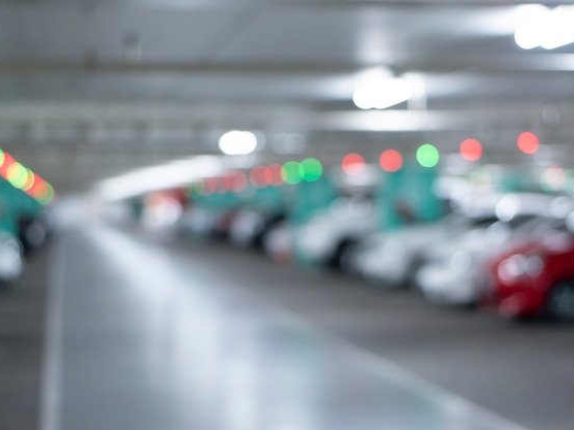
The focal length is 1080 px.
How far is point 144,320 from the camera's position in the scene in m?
15.8

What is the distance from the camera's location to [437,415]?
871 centimetres

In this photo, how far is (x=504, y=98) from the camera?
1911 cm

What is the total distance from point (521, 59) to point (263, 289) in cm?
997

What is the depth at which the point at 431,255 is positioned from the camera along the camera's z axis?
1977cm

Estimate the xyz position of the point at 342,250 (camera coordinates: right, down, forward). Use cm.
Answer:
(131, 83, 2562)

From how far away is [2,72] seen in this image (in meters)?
11.5

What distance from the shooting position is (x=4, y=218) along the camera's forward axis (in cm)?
3348

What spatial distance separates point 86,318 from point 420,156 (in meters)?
11.0

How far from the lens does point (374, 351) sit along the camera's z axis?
41.1 ft

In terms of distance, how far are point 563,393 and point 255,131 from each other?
13685 mm

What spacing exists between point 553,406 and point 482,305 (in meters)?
8.22

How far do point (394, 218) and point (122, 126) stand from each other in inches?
273

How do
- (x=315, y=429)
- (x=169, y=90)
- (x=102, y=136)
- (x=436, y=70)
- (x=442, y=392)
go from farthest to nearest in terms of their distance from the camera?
(x=102, y=136) > (x=169, y=90) > (x=436, y=70) > (x=442, y=392) > (x=315, y=429)

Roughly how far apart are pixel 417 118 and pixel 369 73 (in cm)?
444

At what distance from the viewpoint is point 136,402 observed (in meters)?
9.43

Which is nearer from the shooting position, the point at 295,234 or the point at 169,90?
the point at 169,90

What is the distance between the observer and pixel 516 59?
1281 centimetres

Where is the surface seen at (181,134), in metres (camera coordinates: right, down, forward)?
(-2.16, -1.64, 22.03)

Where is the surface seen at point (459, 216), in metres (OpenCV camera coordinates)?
(3.33, 0.02, 20.77)

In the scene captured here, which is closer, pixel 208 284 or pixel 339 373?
pixel 339 373

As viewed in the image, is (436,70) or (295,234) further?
(295,234)

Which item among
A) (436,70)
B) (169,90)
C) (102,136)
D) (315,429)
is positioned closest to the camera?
(315,429)
